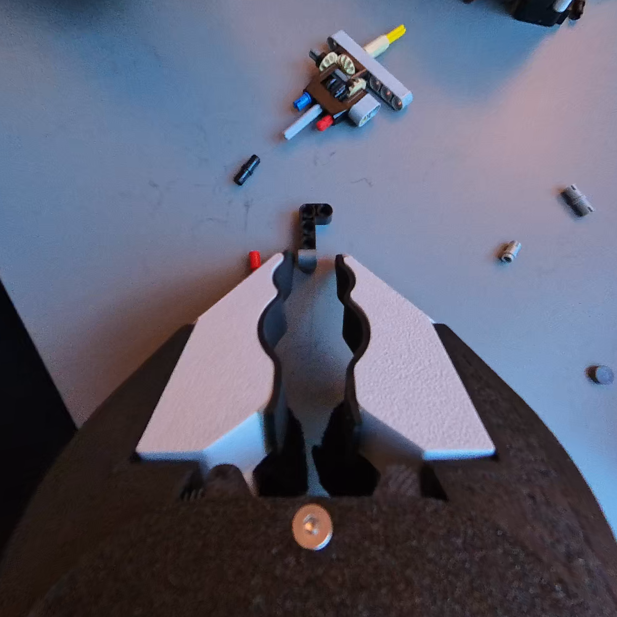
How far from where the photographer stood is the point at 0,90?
17.5 cm

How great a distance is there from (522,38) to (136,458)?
0.851 ft

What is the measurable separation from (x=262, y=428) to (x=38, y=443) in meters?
0.129

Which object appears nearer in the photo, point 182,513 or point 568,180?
point 182,513

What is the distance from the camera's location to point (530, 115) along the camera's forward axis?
16.9 centimetres

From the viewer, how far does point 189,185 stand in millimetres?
164

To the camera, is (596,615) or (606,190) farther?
(606,190)

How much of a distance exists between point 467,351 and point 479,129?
141 mm

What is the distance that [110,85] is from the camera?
17.5cm

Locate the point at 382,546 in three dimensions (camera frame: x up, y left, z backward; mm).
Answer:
(-33, -10, -49)

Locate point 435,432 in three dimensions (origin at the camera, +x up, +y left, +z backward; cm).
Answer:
(-2.4, -2.5, -6.7)

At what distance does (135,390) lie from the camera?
0.078m

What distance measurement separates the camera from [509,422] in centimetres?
6.9

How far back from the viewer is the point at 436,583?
1.78 inches

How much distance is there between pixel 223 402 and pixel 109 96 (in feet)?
0.607

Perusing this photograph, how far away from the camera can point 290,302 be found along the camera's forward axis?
15.3 cm

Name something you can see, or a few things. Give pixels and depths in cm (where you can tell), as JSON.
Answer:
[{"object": "small gear sub-assembly", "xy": [351, 81], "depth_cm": 16.1}, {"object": "grey table", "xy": [89, 107], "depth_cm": 17.3}, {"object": "black pin", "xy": [247, 170], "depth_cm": 16.0}, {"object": "red pin", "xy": [254, 259]}, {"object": "black L-shaped beam", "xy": [313, 223], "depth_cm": 15.1}]
